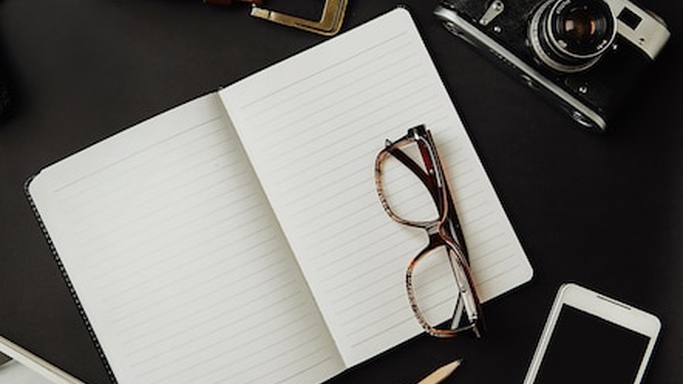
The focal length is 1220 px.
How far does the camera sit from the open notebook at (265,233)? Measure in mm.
810 millimetres.
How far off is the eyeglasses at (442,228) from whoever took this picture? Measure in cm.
80.1 centimetres.
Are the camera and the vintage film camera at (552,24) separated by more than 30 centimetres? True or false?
True.
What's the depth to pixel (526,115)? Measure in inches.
32.5 inches.
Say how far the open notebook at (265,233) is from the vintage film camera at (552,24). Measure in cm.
22.8 centimetres.
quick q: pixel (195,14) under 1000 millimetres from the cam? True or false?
True.
